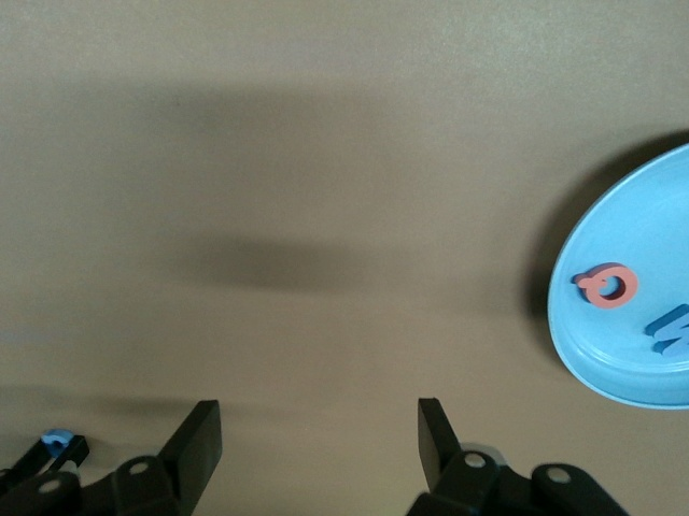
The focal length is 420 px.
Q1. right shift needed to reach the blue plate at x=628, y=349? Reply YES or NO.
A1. YES

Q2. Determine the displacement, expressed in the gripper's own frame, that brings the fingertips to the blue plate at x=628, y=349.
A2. 0.221 m right, 0.024 m down, 0.139 m forward

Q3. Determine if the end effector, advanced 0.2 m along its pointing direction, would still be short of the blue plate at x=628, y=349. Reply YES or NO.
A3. NO

